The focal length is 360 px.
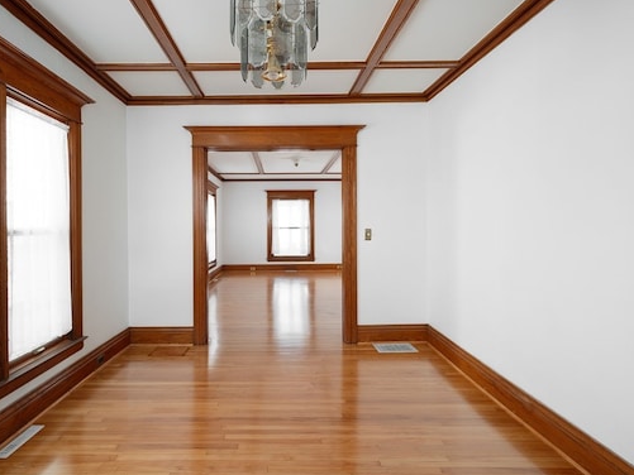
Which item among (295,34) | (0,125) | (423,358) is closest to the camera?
(295,34)

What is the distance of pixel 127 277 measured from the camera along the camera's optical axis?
3749 mm

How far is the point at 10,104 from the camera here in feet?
6.88

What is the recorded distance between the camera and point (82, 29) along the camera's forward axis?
2.36 m

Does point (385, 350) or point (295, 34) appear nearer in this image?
point (295, 34)

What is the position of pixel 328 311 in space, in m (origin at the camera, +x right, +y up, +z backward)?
(0.15, -1.10, -5.44)

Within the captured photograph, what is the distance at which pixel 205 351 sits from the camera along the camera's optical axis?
11.9 feet

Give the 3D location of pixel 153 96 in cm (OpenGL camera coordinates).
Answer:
(-174, 150, -365)

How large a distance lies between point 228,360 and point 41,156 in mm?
2309

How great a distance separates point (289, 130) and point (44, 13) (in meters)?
2.24

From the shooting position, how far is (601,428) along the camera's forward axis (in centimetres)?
194

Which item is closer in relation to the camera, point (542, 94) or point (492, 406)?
point (542, 94)

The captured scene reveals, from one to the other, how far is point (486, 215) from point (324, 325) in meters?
2.51

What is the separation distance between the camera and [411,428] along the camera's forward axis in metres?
2.36

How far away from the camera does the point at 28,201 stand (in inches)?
89.9

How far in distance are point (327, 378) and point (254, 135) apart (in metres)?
2.51

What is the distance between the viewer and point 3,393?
6.58 feet

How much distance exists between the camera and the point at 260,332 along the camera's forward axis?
4318 mm

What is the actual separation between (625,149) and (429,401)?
1967mm

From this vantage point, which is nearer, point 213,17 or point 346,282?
point 213,17

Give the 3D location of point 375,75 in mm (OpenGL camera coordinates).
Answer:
(526, 1500, -3317)

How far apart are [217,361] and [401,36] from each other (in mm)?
3167

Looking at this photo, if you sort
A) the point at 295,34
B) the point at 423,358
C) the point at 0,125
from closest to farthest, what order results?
the point at 295,34 < the point at 0,125 < the point at 423,358
